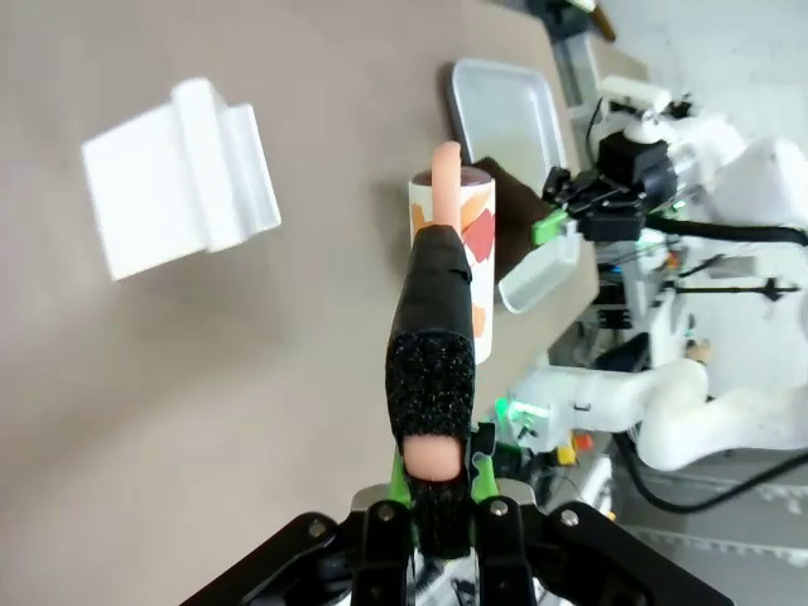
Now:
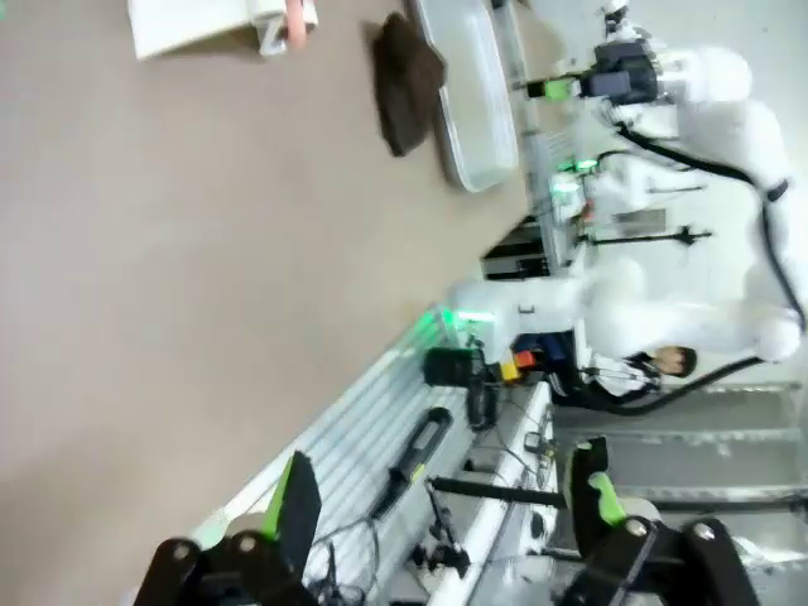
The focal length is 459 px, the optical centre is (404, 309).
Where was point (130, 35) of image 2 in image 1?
[104, 262]
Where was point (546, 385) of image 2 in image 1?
[606, 461]
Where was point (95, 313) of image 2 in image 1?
[111, 519]
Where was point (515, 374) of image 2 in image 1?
[572, 458]
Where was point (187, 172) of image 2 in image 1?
[182, 387]
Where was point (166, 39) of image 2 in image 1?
[136, 265]
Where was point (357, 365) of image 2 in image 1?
hidden
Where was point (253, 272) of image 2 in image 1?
[256, 462]
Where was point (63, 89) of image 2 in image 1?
[47, 332]
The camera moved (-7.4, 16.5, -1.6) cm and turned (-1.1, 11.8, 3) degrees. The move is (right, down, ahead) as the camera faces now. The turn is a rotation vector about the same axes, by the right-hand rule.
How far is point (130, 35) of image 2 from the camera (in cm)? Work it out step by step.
In image 1: (104, 262)
Lens distortion: too large to triangulate
Depth by eye ≈ 24.3 cm
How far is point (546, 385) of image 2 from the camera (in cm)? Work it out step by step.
In image 1: (606, 461)
Lens distortion: too large to triangulate
Depth by eye ≈ 131.1 cm
